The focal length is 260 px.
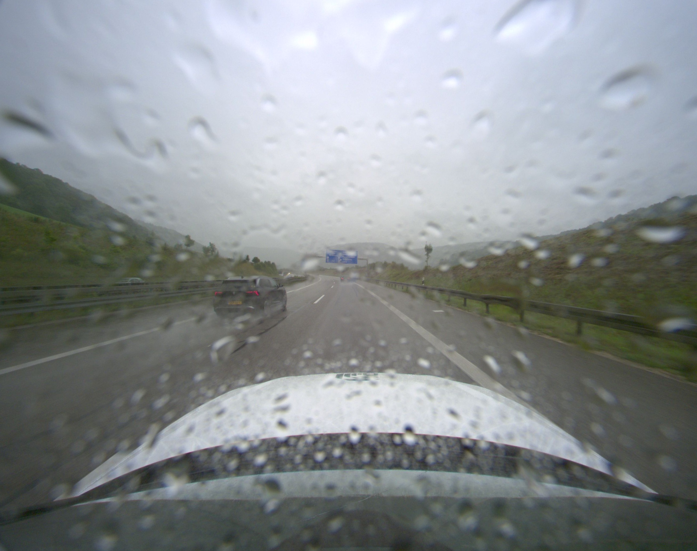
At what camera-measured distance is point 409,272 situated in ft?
155

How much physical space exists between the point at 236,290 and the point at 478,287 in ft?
52.2

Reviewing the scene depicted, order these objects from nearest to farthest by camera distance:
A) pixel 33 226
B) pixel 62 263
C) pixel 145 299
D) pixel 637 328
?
pixel 637 328 → pixel 145 299 → pixel 62 263 → pixel 33 226

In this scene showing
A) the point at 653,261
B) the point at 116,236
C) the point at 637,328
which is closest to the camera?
the point at 637,328

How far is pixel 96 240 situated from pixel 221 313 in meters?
58.2

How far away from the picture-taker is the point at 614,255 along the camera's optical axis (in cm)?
1125

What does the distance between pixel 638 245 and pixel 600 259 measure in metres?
1.27

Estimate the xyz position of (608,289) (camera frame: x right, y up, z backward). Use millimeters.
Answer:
(9352, -558, -9555)

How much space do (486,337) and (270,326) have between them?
5.93m

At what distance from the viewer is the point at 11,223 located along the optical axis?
3601 cm

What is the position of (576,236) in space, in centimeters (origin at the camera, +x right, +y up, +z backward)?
(1401, 234, -1636)

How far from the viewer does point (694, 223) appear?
9.96 meters

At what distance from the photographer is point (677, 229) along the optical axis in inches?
406

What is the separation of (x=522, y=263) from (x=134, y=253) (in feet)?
195

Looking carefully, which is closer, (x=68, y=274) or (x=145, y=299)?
(x=145, y=299)

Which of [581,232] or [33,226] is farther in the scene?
[33,226]

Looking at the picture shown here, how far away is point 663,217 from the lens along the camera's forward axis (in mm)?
12346

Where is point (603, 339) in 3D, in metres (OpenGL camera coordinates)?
(5.51, -1.43, -5.74)

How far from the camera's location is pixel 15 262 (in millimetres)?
28686

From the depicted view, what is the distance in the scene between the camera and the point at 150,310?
13.9 m

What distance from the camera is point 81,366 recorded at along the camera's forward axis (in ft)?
14.4

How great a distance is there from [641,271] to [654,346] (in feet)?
19.5

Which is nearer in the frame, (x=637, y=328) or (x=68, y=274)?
(x=637, y=328)
